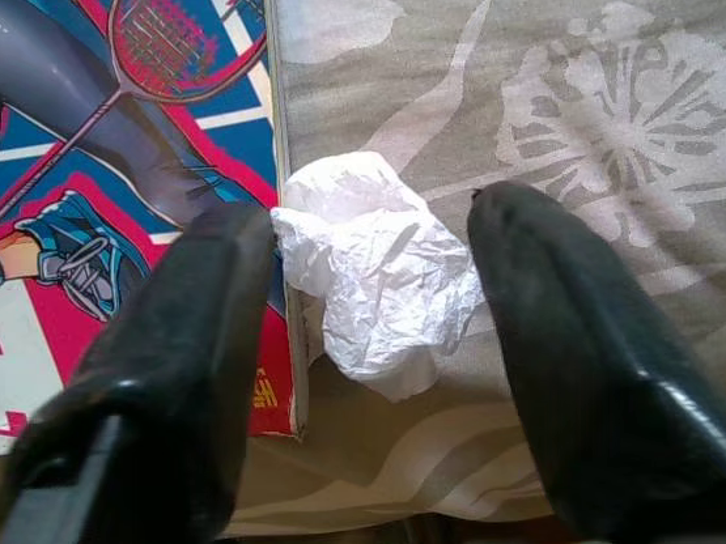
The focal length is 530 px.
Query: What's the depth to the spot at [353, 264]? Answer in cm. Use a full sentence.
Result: Seen from the camera, the spot at [353, 264] lies at a depth of 10.7 cm.
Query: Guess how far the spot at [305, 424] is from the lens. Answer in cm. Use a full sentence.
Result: The spot at [305, 424] appears at a camera distance of 12.6 cm.
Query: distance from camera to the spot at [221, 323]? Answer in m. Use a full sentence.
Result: The estimated depth of the spot at [221, 323] from the camera is 0.062 m.
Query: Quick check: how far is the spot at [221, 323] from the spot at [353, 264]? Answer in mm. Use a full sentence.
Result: The spot at [221, 323] and the spot at [353, 264] are 48 mm apart.
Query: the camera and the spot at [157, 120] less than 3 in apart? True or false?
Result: False.
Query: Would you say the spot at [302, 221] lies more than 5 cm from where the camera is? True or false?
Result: True.
